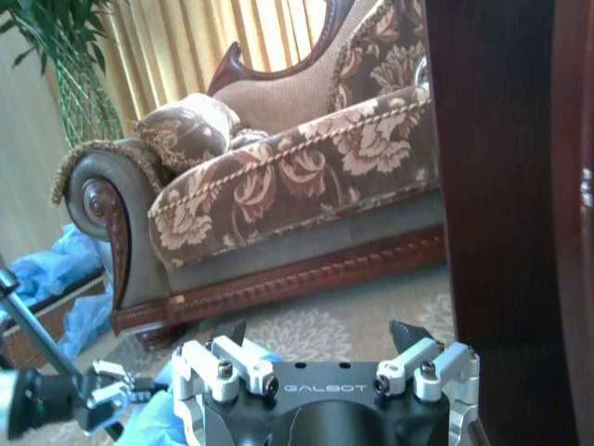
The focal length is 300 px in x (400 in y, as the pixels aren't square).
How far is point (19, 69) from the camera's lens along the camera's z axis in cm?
217.2

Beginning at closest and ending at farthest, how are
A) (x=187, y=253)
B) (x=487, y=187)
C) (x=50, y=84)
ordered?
(x=487, y=187), (x=187, y=253), (x=50, y=84)

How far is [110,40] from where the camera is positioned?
2.489 m

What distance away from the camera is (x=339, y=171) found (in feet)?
2.808

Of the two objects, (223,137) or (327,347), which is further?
(223,137)

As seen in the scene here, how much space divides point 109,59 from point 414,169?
2.720 m

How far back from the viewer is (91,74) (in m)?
1.894

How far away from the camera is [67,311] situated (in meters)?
1.409

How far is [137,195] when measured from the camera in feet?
3.411

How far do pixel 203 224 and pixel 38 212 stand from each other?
2095 mm

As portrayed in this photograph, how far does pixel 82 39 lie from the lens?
72.55 inches

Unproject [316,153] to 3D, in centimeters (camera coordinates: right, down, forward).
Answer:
(4.9, -16.0, 86.4)

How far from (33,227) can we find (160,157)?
1815mm

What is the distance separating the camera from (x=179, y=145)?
1057 millimetres

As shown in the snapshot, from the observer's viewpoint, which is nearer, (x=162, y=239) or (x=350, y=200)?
(x=350, y=200)

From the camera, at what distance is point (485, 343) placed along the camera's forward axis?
1.975 ft

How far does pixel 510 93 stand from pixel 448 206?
166 millimetres

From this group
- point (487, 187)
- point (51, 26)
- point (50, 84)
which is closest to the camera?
point (487, 187)

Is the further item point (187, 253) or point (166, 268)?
point (166, 268)

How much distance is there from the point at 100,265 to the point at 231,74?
3.576 feet

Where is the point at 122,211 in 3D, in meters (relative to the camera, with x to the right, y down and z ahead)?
(-0.612, -0.044, 1.035)

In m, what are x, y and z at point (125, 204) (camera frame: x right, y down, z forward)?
(-0.599, -0.061, 1.036)

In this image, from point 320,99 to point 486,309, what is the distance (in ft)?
4.279
